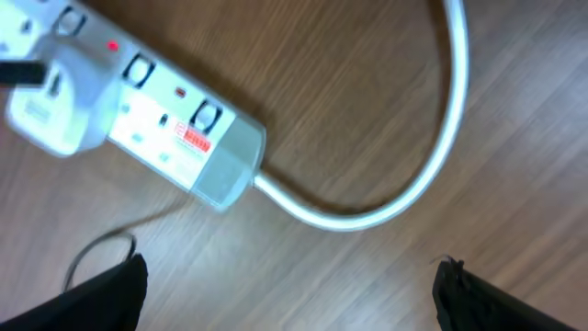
* **point (293, 158) distance from viewpoint:** 224 millimetres
* **point-to-point distance point (148, 135)–point (442, 186):** 213 millimetres
* **true distance point (66, 51) to point (223, 30):** 94 millimetres
* **more distant: point (364, 151) or point (66, 51):** point (364, 151)
* **estimated depth of point (223, 30):** 205 millimetres
* **which farther point (148, 135) vs point (118, 150):** point (118, 150)
* **point (118, 150) ↔ point (364, 151) distance:** 194 millimetres
